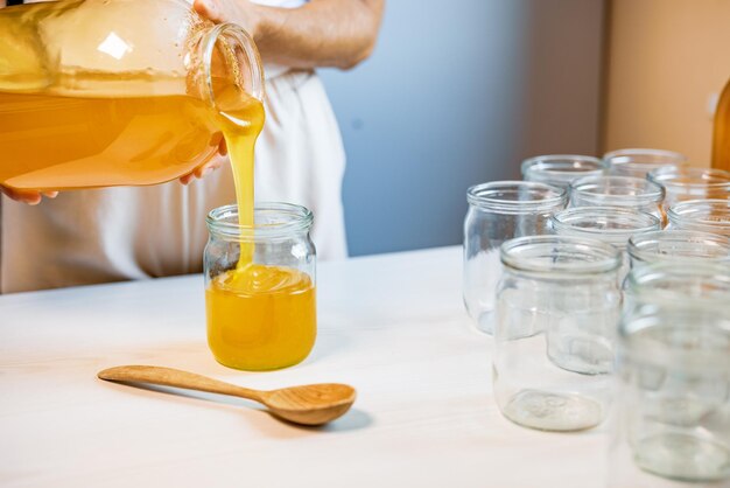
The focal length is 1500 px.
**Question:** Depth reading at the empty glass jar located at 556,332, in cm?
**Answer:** 110.2cm

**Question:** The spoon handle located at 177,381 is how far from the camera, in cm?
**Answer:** 109.7cm

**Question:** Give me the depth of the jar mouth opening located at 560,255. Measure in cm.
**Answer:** 109.5cm

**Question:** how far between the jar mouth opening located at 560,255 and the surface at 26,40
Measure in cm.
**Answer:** 42.2cm

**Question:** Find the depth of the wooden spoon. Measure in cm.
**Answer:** 105.3cm

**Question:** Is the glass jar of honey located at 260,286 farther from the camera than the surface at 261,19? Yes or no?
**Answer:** no

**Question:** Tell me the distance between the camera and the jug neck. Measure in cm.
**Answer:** 117.1cm

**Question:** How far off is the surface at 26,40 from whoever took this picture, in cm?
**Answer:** 110.7cm

